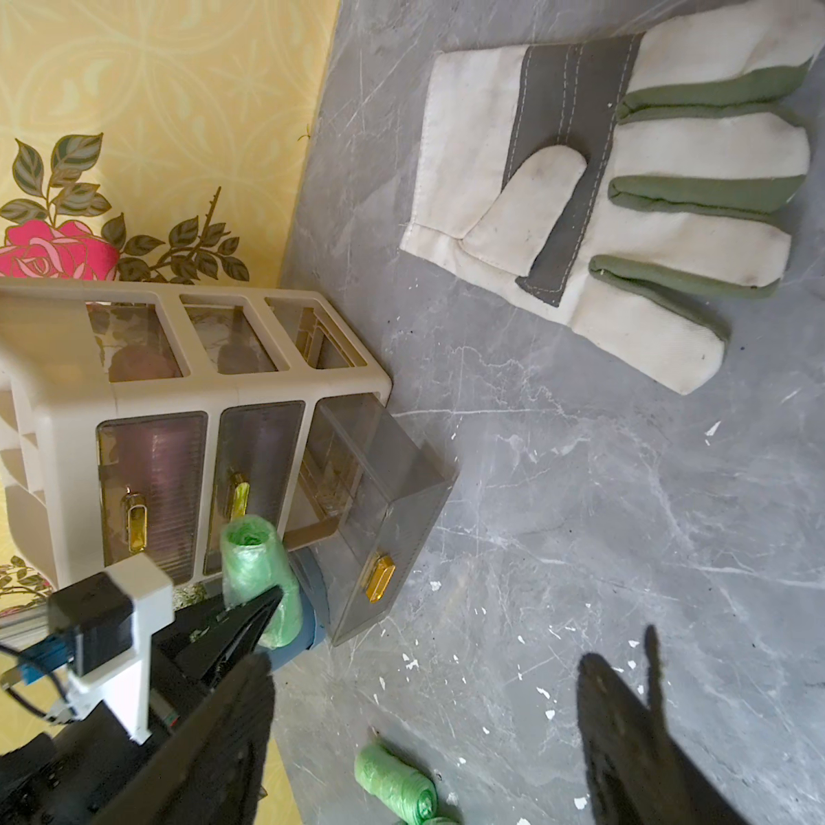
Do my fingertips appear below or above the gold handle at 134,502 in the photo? The fingertips appear below the gold handle at 134,502 in the photo.
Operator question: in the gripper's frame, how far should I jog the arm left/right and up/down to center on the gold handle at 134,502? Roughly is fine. It's 21 centimetres left and 12 centimetres down.
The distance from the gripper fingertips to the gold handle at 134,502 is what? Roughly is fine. It measures 33 centimetres.
